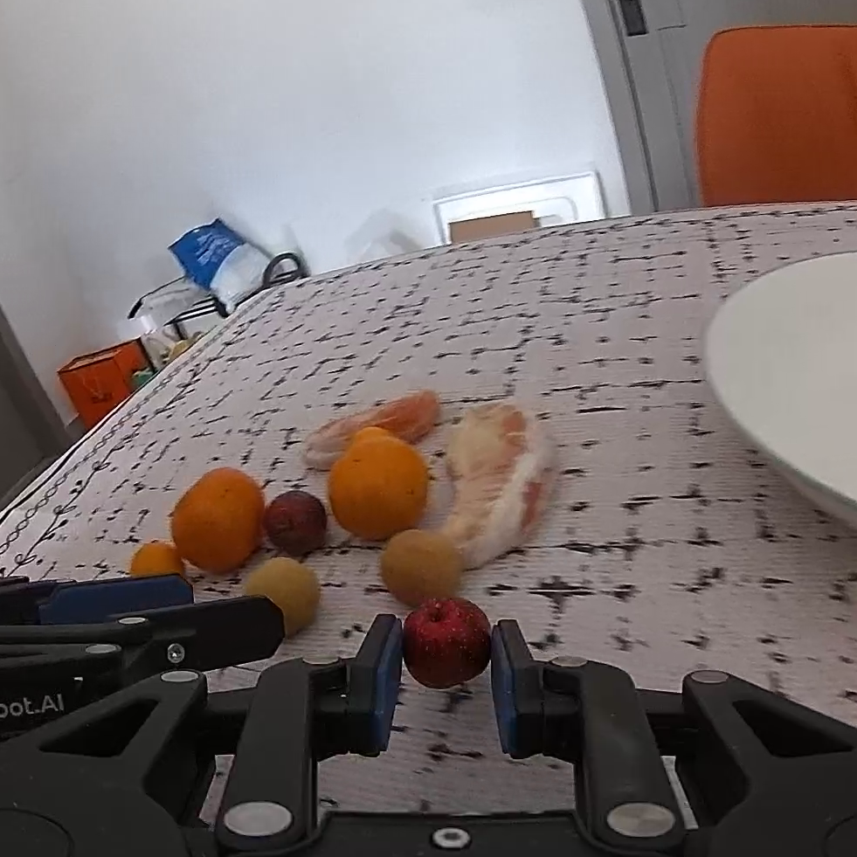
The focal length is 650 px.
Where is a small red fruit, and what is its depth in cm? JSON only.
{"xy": [445, 641], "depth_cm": 13.3}
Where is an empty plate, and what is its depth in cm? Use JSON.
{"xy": [808, 388], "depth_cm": 22.9}
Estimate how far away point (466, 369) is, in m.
0.332
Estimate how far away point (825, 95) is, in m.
0.573
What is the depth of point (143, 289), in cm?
213.5
